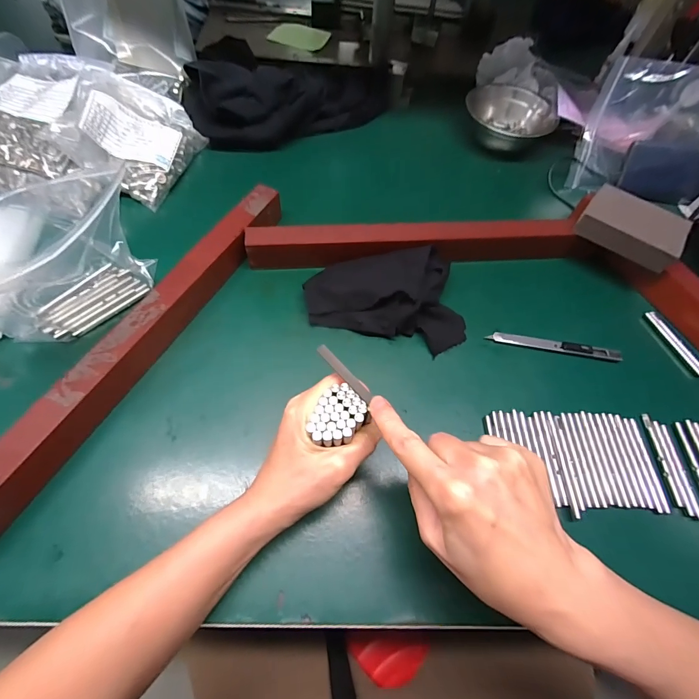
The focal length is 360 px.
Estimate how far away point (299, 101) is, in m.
0.46
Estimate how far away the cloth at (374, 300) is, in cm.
35.3
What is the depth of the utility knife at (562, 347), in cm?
36.0
